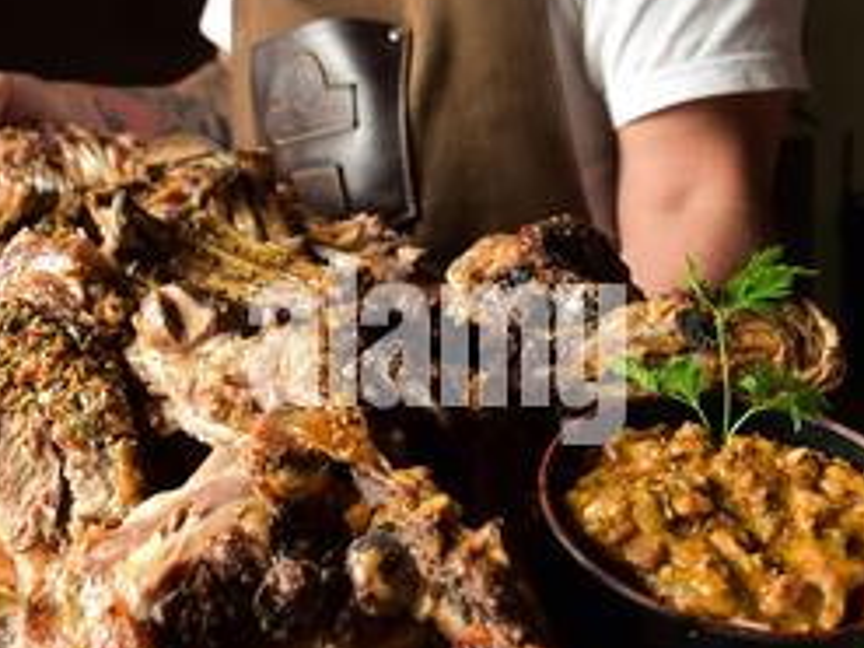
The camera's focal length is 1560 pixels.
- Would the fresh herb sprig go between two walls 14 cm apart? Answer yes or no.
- Yes
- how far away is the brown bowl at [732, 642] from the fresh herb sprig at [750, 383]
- roughly 12.4 cm
